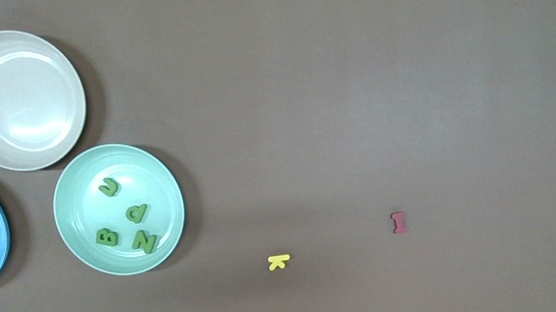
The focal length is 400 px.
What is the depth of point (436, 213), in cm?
60.3
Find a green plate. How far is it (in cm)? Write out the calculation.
Position in the image: (117, 198)
Edges: (71, 162), (166, 257)
Span in pixels = sqrt((166 - 71)^2 + (257 - 162)^2) = 134 px
Physical span ≈ 19.7 cm
Depth = focal length * physical span / span in pixels = 400 * 19.7 / 134 = 58.8 cm
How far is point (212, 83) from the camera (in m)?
0.583
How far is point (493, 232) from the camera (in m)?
0.605
